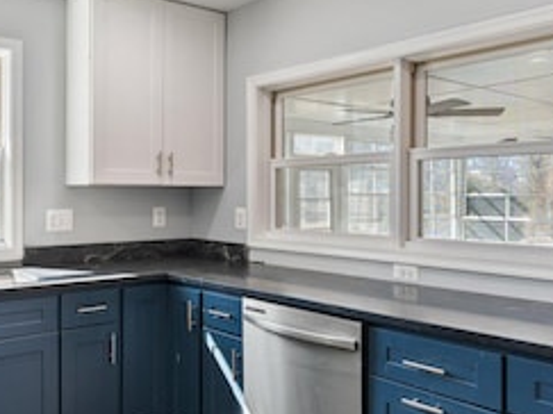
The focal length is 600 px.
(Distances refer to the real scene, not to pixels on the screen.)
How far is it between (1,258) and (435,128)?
7.37 ft

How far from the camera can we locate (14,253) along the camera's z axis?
10.0 ft

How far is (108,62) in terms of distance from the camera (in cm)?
310

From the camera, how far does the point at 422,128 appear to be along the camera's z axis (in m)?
2.85

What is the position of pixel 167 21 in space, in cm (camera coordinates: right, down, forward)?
(-64, -107, 335)

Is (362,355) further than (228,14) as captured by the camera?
No

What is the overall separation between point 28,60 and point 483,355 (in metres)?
2.59

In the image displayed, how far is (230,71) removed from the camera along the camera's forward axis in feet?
11.9

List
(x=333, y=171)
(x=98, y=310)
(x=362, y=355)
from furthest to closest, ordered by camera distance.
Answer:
(x=333, y=171) > (x=98, y=310) > (x=362, y=355)

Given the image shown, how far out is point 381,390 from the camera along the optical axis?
2.15m

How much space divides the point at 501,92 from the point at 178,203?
2.01 m

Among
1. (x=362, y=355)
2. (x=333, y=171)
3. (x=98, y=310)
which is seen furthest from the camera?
(x=333, y=171)

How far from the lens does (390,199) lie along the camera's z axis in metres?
2.91

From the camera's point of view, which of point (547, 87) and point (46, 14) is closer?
point (547, 87)

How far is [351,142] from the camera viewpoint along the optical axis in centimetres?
318

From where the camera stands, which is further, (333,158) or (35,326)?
(333,158)

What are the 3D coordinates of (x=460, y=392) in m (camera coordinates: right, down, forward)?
(0.53, 0.55, 1.95)

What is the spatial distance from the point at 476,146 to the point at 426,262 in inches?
20.7

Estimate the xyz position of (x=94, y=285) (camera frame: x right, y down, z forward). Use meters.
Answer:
(-0.87, 0.37, 2.75)

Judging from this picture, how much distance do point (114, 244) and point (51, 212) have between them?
0.45 m

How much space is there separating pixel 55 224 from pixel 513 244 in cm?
225

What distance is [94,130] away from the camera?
3071 millimetres

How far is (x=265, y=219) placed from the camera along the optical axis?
11.5 feet
